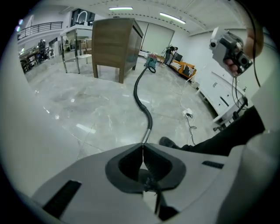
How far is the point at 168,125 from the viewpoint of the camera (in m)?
0.56

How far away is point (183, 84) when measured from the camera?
68.47 inches

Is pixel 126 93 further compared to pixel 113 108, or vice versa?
pixel 126 93

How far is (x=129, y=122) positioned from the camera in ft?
1.59

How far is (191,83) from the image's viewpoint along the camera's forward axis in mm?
2261

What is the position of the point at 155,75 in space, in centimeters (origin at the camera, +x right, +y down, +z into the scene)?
(33.4, -87.2, 143.9)

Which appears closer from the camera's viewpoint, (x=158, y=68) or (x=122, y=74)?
(x=122, y=74)

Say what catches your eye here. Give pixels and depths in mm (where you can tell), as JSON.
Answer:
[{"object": "wooden cabinet", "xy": [115, 41]}, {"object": "hose", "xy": [136, 93], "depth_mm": 682}, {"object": "small vacuum cleaner", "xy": [151, 61], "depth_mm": 1747}]

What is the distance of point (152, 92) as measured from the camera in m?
0.86

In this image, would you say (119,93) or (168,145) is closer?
(168,145)

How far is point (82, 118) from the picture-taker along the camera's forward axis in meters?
0.40

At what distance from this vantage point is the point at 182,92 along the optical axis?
3.956 ft

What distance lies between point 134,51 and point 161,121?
3.500 ft

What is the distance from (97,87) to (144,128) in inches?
26.87

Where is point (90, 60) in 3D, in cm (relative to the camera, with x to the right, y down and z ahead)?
(-148.2, -149.9, 136.2)

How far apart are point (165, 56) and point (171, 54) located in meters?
0.33

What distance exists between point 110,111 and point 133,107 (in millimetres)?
207

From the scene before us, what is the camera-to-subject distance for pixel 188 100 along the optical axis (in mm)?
1049
